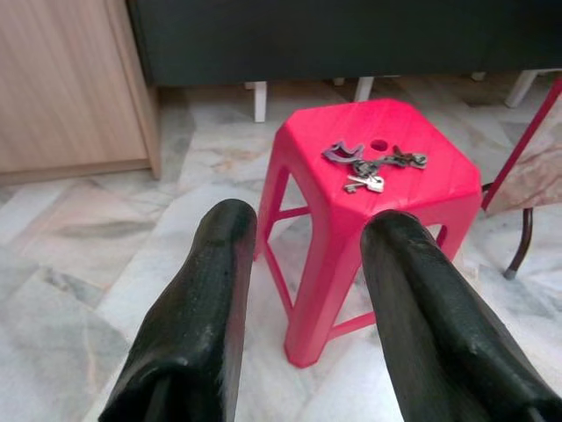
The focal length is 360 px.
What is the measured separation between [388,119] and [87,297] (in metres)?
0.767

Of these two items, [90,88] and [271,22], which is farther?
[271,22]

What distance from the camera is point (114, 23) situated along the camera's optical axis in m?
0.759

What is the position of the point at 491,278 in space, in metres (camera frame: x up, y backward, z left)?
(-0.182, -0.941, -0.568)

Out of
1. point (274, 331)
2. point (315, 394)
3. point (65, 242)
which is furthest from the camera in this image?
point (65, 242)

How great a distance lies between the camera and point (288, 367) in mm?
753

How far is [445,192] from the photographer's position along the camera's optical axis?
0.506 meters

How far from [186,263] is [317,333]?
0.632 m

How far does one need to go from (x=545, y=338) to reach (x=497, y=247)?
0.265 metres

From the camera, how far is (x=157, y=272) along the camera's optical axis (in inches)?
34.84

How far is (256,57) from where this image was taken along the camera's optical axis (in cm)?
104.2

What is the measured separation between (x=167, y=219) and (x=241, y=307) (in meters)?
0.968

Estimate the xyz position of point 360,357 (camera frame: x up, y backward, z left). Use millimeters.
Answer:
(-324, -778, -178)

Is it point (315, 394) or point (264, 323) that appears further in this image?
point (264, 323)

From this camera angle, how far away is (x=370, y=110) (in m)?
0.630

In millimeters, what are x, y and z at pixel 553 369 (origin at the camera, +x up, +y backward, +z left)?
(-359, -791, -620)

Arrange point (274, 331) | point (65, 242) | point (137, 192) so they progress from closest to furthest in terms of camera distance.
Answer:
point (274, 331) < point (65, 242) < point (137, 192)

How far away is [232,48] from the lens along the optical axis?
39.67 inches

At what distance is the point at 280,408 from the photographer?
701 mm

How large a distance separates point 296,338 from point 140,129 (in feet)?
2.197

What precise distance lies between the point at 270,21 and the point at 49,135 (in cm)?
65.4

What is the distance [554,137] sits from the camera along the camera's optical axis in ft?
2.113
